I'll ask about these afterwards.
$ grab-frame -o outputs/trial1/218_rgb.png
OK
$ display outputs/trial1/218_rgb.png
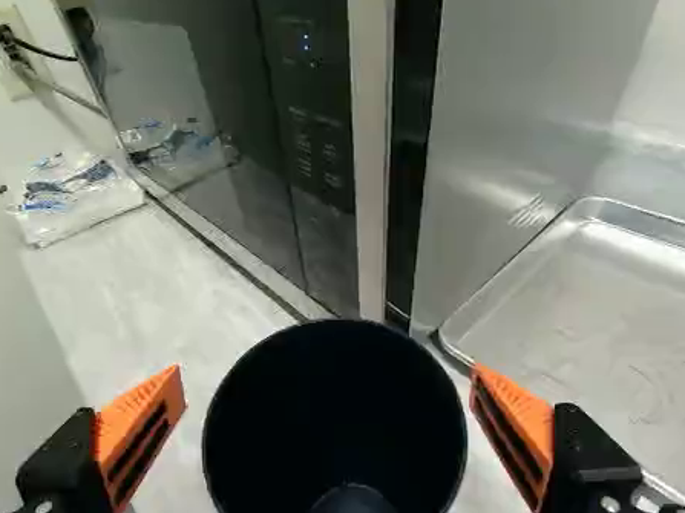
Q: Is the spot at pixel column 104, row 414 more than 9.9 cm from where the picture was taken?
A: yes
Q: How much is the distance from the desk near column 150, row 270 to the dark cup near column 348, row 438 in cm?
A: 37.1 cm
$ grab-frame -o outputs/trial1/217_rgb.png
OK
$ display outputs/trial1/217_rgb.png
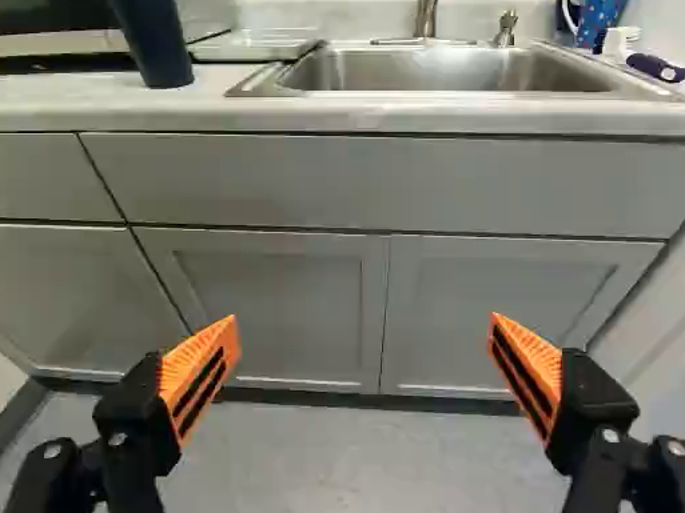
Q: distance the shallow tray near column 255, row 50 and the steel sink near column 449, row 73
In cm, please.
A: 45.8 cm
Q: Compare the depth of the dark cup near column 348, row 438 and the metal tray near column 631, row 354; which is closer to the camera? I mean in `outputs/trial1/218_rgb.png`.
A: the dark cup
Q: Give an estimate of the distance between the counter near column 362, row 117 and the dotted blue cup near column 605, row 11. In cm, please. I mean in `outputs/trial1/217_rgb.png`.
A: 67.1 cm
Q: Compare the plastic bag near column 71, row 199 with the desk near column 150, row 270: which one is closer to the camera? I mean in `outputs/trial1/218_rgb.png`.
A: the desk
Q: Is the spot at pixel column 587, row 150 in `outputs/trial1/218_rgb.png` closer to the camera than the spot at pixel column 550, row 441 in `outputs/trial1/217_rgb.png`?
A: no
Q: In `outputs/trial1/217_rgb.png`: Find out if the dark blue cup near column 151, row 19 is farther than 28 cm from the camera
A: yes
